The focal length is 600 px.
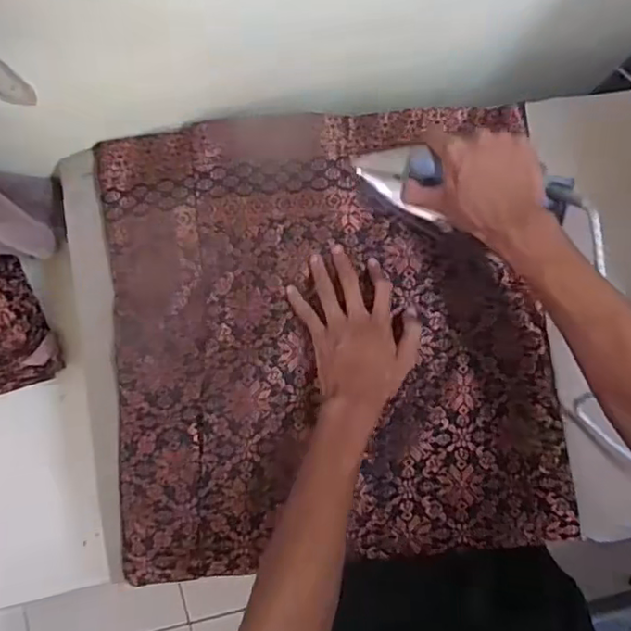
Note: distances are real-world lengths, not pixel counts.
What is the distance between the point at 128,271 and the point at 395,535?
1.361 feet

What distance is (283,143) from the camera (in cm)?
67.0

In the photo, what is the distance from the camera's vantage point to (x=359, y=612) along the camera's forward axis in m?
0.56

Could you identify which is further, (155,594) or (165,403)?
(155,594)

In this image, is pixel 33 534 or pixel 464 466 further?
pixel 33 534

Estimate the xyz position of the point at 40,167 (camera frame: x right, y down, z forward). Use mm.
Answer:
(-345, -185, 773)

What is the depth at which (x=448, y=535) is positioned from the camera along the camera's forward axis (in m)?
0.62

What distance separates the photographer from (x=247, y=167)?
2.219 ft

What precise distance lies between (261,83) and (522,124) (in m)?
0.28

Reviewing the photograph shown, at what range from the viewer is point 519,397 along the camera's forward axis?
630 mm

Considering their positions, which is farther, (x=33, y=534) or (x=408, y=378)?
(x=33, y=534)

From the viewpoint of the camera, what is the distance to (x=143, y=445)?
0.66 metres

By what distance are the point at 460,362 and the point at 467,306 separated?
0.203 ft

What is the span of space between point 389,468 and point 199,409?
215 mm

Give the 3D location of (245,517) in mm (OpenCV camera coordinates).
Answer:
(-75, 218, 640)

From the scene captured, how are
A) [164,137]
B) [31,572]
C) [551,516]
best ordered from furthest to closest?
[31,572] > [164,137] > [551,516]

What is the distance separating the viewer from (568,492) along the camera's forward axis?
2.009 feet

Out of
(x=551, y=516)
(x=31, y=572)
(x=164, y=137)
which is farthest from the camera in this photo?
(x=31, y=572)

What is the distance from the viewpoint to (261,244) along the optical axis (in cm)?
67.3

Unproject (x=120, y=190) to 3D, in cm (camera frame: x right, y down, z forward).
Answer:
(-21.8, -14.0, 68.8)

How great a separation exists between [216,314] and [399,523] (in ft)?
0.99

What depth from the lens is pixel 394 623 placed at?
1.757ft

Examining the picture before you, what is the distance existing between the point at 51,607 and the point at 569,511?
5.148 feet
